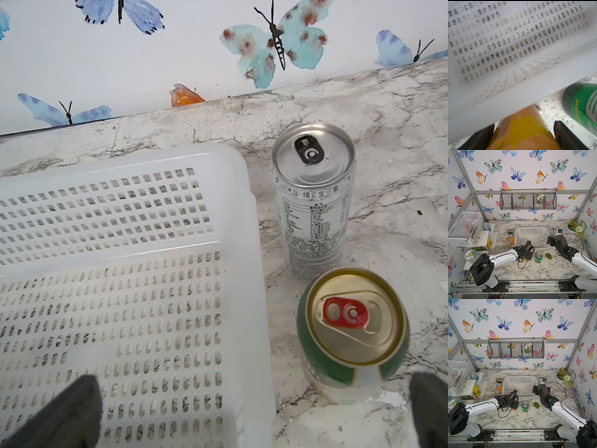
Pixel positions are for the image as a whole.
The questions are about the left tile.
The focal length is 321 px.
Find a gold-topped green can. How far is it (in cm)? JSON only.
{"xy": [352, 325], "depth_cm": 17.8}
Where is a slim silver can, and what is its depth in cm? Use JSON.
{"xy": [313, 206], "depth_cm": 20.7}
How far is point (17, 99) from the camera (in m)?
0.507
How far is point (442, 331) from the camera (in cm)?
27.3
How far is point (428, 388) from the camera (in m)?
0.090
